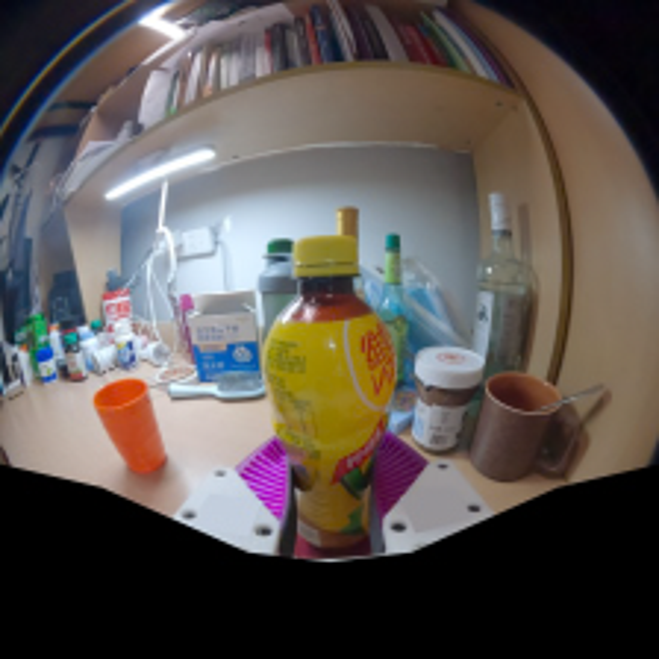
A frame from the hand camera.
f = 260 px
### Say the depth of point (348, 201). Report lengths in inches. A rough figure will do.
About 22 in from the camera.

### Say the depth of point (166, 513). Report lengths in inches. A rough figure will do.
About 6 in from the camera.

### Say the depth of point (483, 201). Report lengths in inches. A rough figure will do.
About 16 in from the camera.

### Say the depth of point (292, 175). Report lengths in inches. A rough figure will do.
About 22 in from the camera.

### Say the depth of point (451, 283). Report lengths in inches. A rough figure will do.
About 22 in from the camera.

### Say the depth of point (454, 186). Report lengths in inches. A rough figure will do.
About 20 in from the camera.

